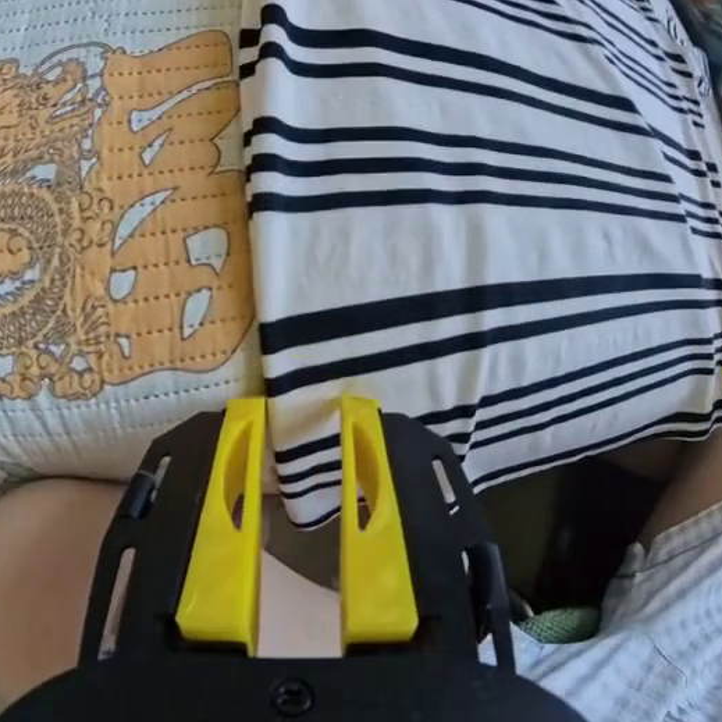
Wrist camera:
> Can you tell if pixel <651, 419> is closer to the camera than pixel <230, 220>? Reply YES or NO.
NO
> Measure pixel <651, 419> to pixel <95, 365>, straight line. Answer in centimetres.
36.2 centimetres
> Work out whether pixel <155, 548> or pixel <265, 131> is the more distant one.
pixel <265, 131>
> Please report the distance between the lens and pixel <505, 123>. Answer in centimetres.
17.8 centimetres
